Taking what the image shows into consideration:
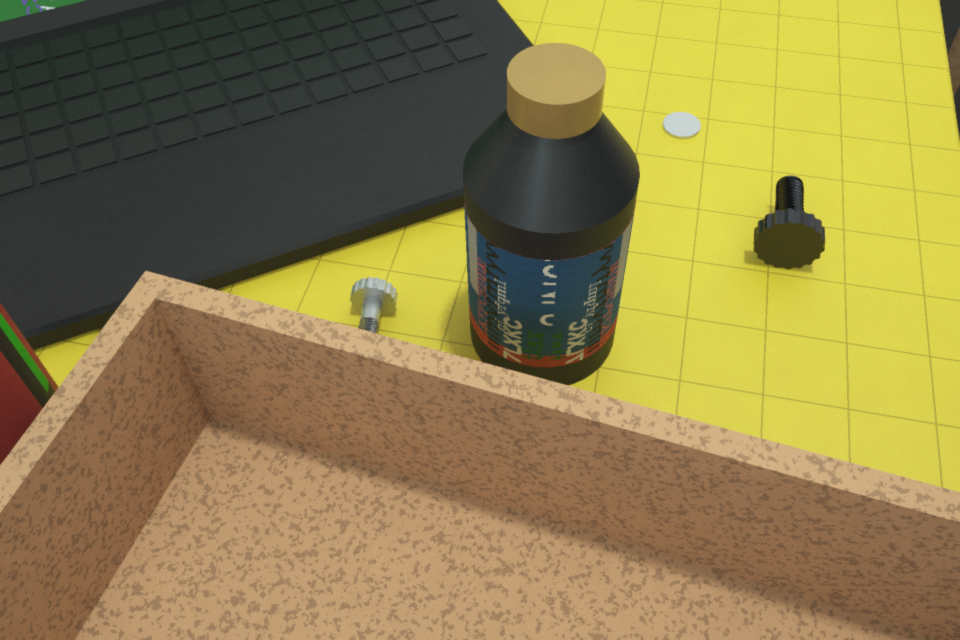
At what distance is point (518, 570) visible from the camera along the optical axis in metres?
0.31

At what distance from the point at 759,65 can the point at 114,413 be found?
365 millimetres

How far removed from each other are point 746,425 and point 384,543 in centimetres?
14.3

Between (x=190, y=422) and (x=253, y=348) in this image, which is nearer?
(x=253, y=348)

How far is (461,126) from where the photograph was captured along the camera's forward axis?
0.44m

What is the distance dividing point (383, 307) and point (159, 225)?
0.361ft

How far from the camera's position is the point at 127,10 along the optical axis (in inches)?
19.80

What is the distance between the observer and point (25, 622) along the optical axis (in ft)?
0.89

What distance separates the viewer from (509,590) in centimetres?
30.6

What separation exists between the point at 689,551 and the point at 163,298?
0.19 meters

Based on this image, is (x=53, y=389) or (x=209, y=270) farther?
(x=209, y=270)

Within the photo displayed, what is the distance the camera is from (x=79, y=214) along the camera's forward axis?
407 mm

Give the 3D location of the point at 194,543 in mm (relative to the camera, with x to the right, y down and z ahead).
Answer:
(-100, 78, 319)

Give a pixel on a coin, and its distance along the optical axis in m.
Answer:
[681,125], 0.450 m

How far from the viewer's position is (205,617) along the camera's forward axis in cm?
30.3

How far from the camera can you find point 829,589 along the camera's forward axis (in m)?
0.29

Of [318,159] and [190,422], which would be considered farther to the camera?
[318,159]

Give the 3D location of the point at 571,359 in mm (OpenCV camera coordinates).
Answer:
(35, 15, 346)
